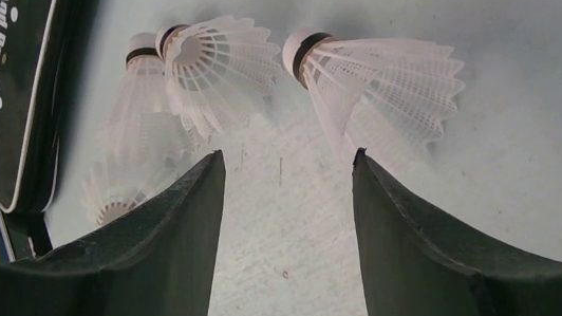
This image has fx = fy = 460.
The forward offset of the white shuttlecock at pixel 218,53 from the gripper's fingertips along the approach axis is 82 mm.
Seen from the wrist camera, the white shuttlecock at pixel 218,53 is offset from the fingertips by 34 mm to the left.
